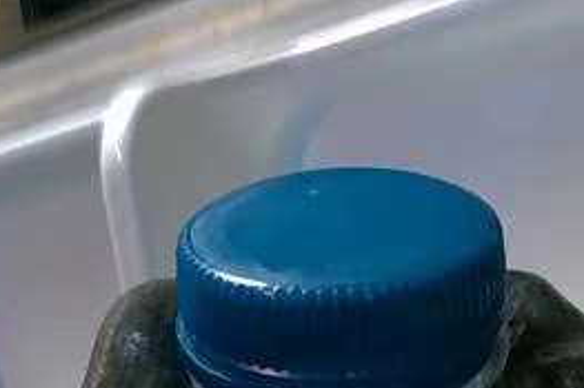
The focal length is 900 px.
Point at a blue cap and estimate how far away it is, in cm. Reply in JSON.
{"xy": [338, 291], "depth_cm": 6.6}
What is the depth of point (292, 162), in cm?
26.7
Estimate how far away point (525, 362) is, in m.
0.076
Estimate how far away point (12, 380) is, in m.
0.308
